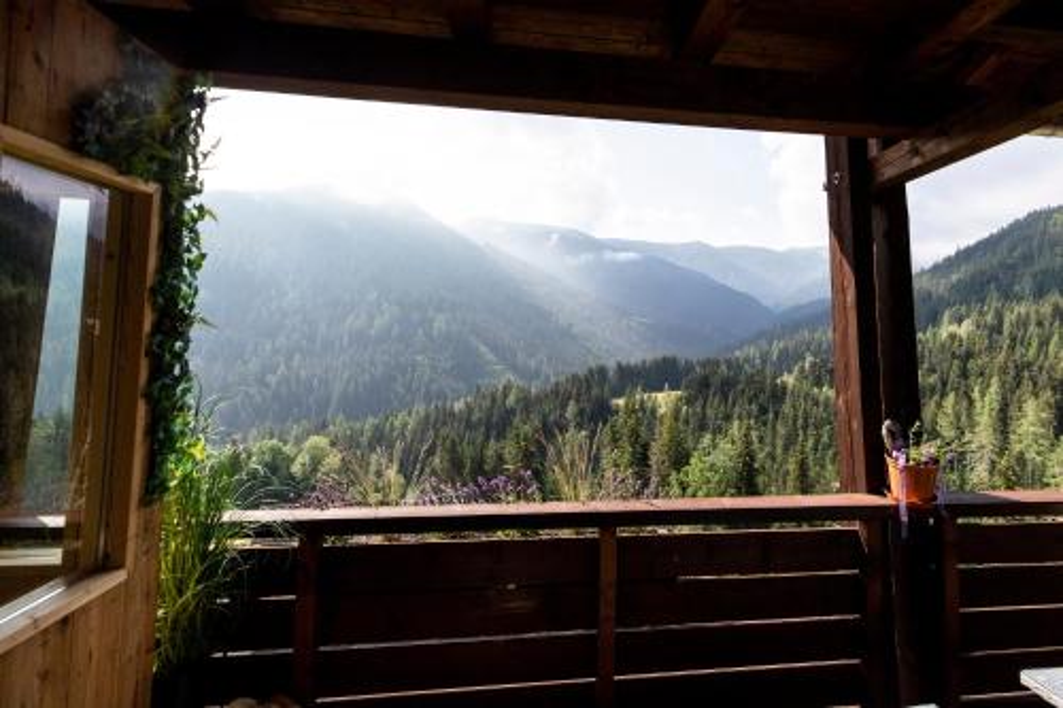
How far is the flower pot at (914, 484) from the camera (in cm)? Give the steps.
Opposite edges: (887, 480), (937, 480)
Physical size ≈ 19.2 cm
Apparent size = 937 - 887 = 50 px
Focal length ≈ 590 px
Depth = focal length · physical size / apparent size = 590 · 19.2 / 50 = 226.6 cm
